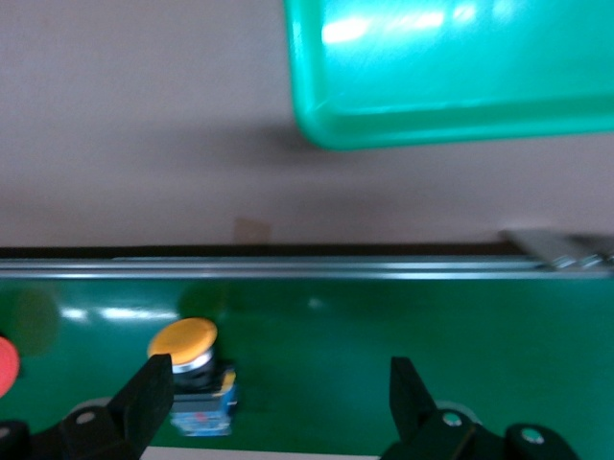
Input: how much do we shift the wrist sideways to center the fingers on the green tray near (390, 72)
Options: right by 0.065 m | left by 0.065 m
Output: right by 0.065 m
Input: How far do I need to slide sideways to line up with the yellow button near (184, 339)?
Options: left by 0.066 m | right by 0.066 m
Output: left by 0.066 m
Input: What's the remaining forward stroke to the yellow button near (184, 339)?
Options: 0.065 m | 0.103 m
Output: 0.065 m
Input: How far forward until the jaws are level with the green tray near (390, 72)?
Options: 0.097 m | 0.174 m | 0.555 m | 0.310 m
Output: 0.097 m
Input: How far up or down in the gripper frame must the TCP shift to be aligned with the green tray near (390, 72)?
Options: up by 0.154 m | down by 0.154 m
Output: up by 0.154 m
